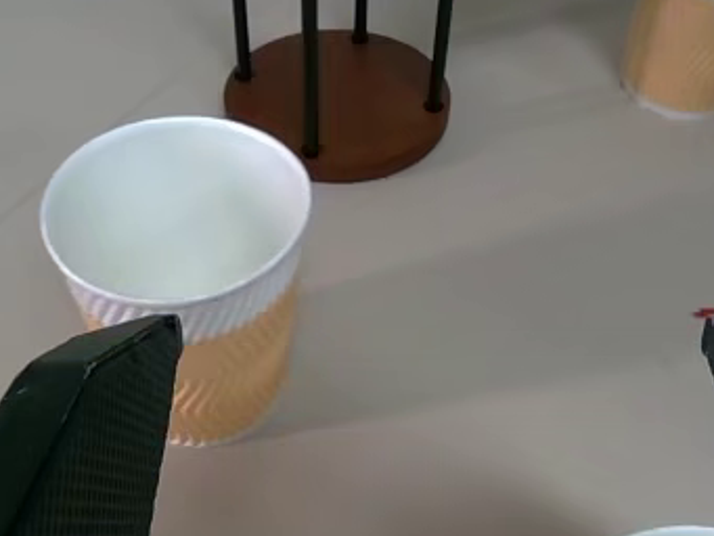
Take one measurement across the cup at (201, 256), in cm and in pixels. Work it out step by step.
Actual size ≈ 9.9 cm
Edges: (131, 124), (275, 396)
Size in the image = √((275 - 131)² + (396 - 124)²) = 308 px
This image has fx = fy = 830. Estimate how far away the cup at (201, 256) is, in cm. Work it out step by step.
Depth = focal length · actual size / size in the image = 830 · 9.9 / 308 = 26.7 cm
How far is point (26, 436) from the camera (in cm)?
6.8
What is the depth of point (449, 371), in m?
0.30
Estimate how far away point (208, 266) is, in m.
0.28
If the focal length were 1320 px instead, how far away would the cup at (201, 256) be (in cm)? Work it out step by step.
Depth = focal length · actual size / size in the image = 1320 · 9.9 / 308 = 42.4 cm
